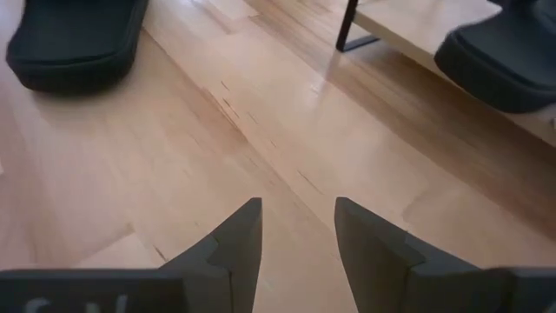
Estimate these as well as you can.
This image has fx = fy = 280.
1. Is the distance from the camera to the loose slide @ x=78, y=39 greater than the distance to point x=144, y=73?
No.
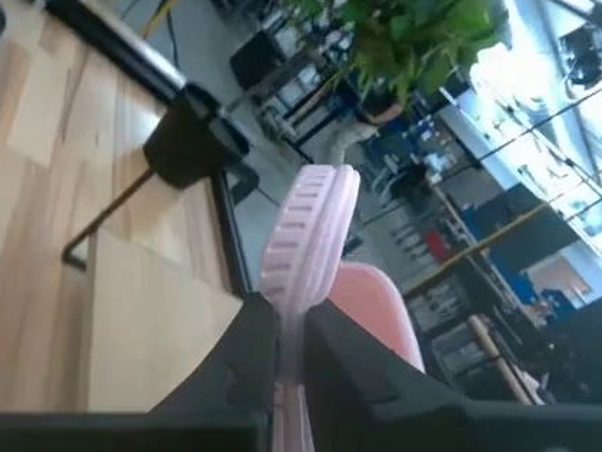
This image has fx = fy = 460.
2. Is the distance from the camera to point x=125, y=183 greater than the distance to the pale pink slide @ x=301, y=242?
Yes.
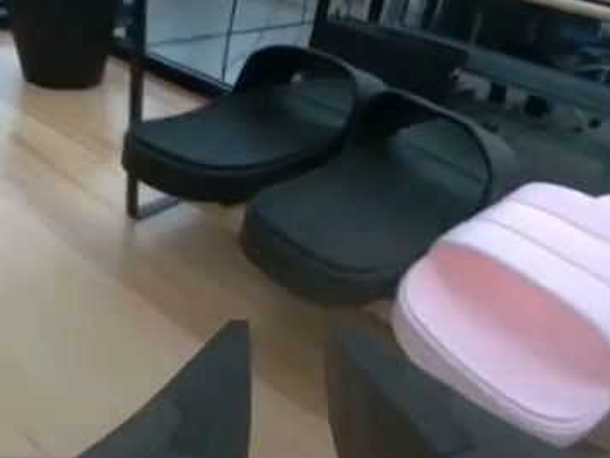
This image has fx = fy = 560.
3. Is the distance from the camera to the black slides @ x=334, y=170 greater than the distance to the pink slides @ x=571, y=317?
Yes.
